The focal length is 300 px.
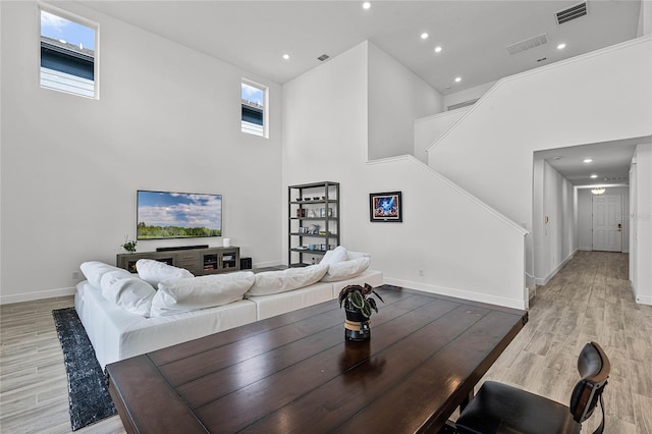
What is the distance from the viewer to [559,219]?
7453 millimetres

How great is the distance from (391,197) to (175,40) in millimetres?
5360

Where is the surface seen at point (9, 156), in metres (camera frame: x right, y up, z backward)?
(-4.69, 0.90, -4.46)

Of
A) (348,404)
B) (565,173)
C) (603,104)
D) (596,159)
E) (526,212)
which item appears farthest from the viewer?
(565,173)

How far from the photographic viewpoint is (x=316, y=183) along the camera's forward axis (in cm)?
666

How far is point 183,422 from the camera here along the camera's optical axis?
873 mm

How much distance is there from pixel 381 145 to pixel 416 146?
4.93 ft

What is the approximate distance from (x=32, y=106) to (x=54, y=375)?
4348mm

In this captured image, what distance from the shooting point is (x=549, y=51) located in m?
6.48

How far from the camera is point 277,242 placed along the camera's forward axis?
25.9 feet

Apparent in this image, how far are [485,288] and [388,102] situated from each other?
4.35m

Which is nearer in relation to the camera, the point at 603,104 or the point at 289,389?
the point at 289,389

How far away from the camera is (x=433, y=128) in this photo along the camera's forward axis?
23.7 feet

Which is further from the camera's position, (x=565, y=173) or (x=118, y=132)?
(x=565, y=173)

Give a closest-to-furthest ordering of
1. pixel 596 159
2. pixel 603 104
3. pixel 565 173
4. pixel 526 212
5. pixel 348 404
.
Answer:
pixel 348 404 < pixel 603 104 < pixel 526 212 < pixel 596 159 < pixel 565 173

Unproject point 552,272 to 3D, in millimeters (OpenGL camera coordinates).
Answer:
(4943, -1211, -6551)

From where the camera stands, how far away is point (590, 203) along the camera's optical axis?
36.1 ft

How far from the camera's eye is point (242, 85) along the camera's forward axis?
24.2 feet

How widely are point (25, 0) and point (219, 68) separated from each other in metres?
3.09

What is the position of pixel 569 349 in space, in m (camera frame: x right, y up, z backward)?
(2.44, -1.33, -3.00)

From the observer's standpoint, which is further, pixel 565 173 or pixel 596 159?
pixel 565 173

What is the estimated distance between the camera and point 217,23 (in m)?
5.58

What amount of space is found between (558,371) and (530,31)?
618 centimetres
